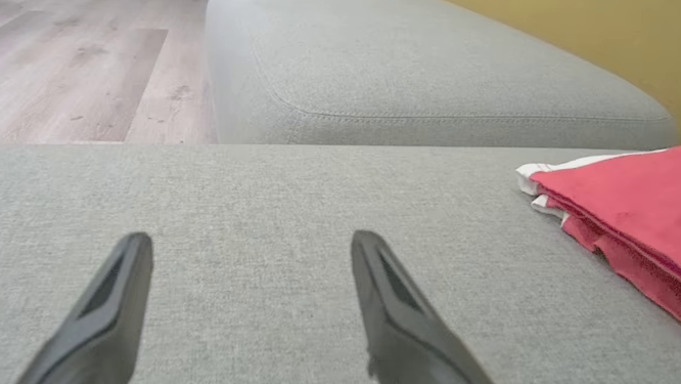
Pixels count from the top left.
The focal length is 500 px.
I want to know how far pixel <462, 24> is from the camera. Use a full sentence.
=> Looking through the camera, pixel <462, 24> is about 37.5 inches away.
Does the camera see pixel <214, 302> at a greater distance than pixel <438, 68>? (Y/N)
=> N
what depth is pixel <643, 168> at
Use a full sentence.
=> Measured from the camera, pixel <643, 168> is 12.2 inches away.
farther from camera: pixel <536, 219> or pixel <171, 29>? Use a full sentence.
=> Between pixel <171, 29> and pixel <536, 219>, the one that lies farther from the camera is pixel <171, 29>.
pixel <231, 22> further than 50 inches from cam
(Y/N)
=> N
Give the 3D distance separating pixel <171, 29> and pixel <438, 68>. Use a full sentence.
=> Between pixel <171, 29> and pixel <438, 68>, the distance is 72.9 inches.
